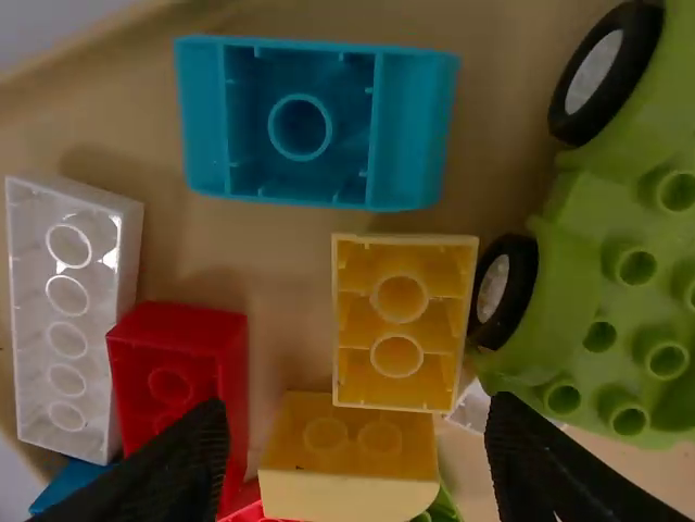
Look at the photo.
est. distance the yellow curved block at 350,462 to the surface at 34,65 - 128mm
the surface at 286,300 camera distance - 128mm
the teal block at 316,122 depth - 92mm
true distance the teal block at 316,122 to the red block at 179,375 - 77mm
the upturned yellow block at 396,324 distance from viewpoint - 105mm
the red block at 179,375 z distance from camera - 115mm
